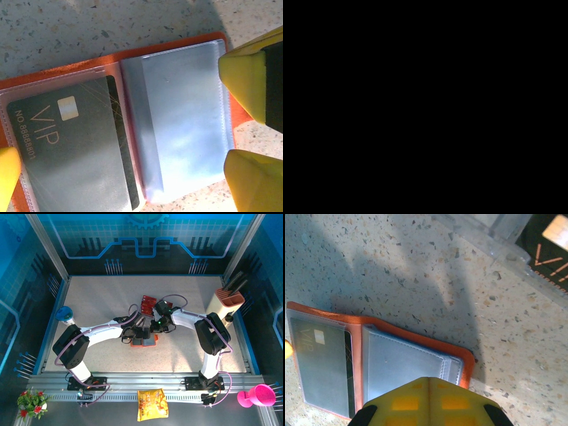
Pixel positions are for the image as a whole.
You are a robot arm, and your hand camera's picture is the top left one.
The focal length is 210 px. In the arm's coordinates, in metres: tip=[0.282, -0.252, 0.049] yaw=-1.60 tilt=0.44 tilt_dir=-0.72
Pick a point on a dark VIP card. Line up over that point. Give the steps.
Dark VIP card: pixel (70, 154)
Spot straight below the gripper: (110, 141)
Gap right in the picture ~ -0.021 m
Gap up in the picture ~ -0.003 m
Picture right, in the arm's axes = (cos(yaw), sin(yaw)) = (cos(-1.60), sin(-1.60)) = (-0.029, -1.000)
Picture up, in the arm's axes = (-sin(yaw), cos(yaw)) = (1.000, -0.029)
Move = gap right * picture right + gap up * picture up = -0.021 * (-0.029, -1.000) + (-0.003) * (1.000, -0.029) = (-0.002, 0.021) m
Goal = tip + move = (0.282, -0.252) + (-0.002, 0.021) = (0.280, -0.231) m
Length of the move = sqrt((-0.002)**2 + 0.021**2) = 0.021 m
Lined up already (within 0.02 m)? 0.021 >= 0.02, so no
